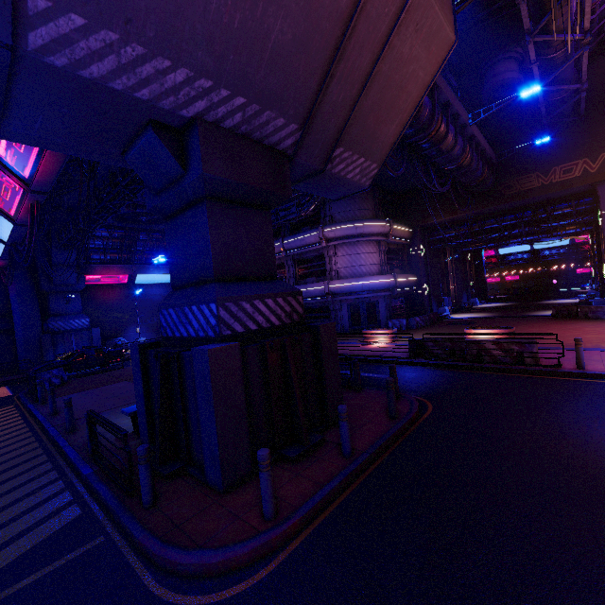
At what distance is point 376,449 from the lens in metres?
6.63

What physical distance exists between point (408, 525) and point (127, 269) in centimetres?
3398

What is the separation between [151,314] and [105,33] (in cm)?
3283

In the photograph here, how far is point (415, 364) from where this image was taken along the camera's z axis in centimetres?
1395

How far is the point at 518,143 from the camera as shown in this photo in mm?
23562

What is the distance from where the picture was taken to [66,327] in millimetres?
25672

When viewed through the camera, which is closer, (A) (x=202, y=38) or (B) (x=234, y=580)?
(B) (x=234, y=580)

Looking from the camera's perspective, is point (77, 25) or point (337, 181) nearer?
point (77, 25)

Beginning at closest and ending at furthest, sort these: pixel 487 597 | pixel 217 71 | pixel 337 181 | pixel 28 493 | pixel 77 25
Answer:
pixel 487 597 < pixel 77 25 < pixel 217 71 < pixel 28 493 < pixel 337 181

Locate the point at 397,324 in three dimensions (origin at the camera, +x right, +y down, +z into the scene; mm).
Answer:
(7906, 1849, 25172)

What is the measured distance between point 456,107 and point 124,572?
20575 millimetres

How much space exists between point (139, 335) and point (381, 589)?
3391 cm

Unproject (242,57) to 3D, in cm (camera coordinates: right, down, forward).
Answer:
(-121, -494, 609)

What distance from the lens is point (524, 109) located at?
2333cm

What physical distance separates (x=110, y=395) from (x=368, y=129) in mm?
15003

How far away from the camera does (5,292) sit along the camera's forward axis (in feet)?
80.8

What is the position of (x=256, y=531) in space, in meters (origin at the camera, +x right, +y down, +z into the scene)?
(-0.70, 3.48, 4.59)

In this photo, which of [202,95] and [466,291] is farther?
[466,291]

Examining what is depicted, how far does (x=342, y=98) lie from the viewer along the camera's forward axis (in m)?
8.21

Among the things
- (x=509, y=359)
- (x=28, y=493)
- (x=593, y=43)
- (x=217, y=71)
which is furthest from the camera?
(x=593, y=43)

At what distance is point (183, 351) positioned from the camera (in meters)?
6.71

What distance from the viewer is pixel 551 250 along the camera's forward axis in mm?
51312

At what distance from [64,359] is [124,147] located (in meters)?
18.6
